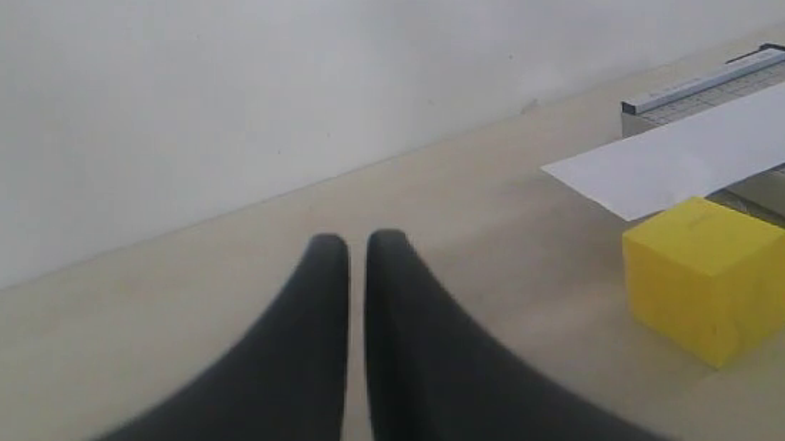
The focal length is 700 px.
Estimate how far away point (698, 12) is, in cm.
78.7
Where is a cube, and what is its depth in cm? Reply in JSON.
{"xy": [705, 274], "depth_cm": 36.1}
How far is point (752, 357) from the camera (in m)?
0.387
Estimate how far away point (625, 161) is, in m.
0.516
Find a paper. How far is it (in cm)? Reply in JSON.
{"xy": [702, 147], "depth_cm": 51.4}
